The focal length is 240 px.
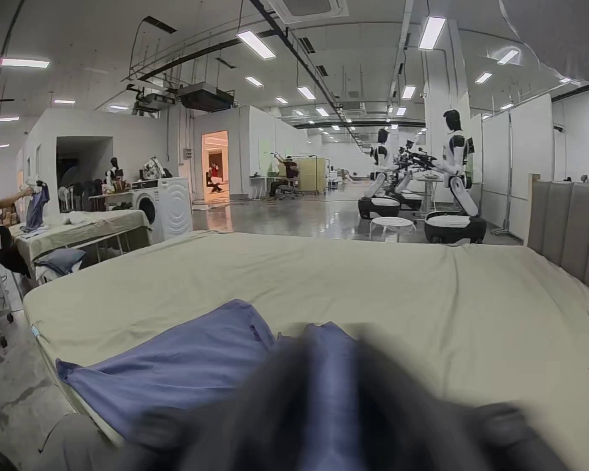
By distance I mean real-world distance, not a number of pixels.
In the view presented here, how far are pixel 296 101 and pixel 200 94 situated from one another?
11.782 feet

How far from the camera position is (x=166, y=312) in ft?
1.829

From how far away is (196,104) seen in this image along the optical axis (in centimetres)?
644.7

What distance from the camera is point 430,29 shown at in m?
2.609

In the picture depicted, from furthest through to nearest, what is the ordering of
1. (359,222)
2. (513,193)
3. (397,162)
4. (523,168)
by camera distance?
(359,222) > (397,162) > (513,193) > (523,168)

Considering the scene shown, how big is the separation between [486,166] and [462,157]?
6.187 ft

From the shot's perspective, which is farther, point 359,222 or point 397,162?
point 359,222

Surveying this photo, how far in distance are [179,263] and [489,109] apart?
10834 mm

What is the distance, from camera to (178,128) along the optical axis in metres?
7.084

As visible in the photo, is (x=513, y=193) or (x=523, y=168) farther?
(x=513, y=193)

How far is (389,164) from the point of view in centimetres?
367.6

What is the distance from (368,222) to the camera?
13.125ft

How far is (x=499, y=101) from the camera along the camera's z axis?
583.3 centimetres

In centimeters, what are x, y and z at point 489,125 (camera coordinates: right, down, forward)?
(310.3, -179.8, 271.2)

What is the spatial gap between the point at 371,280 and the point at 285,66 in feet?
28.773

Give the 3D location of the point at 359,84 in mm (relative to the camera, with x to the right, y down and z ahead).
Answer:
(2256, -5637, 7532)

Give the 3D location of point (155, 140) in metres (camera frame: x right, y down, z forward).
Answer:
(-4.802, -3.080, 6.921)

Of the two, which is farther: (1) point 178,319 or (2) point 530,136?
(2) point 530,136

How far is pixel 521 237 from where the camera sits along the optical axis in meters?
2.105

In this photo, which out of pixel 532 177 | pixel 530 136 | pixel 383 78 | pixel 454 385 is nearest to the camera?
pixel 454 385

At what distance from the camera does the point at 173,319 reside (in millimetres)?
530

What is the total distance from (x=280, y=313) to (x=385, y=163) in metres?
3.722

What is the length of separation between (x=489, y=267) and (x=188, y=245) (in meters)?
1.352
